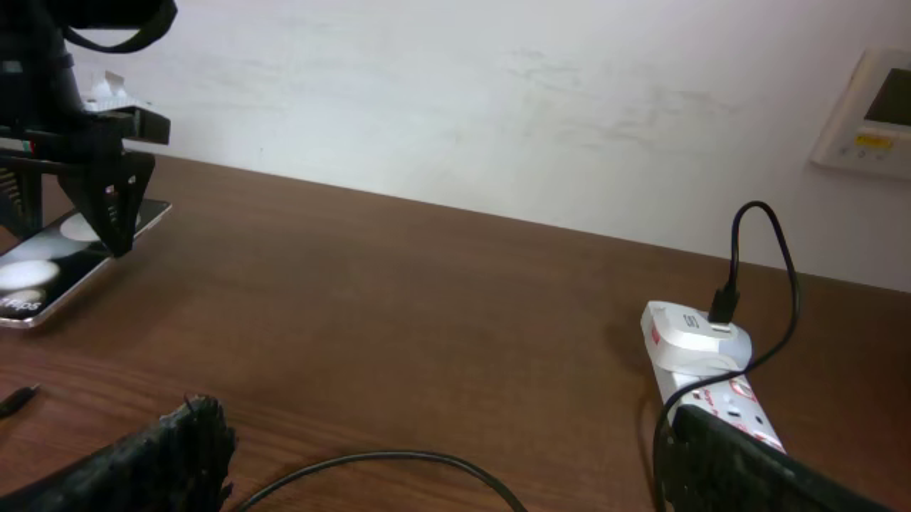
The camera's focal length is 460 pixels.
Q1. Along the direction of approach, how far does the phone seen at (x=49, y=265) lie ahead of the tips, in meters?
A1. 0.219 meters

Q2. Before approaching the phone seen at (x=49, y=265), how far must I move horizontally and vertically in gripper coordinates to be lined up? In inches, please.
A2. 11.3 inches left, 2.8 inches down

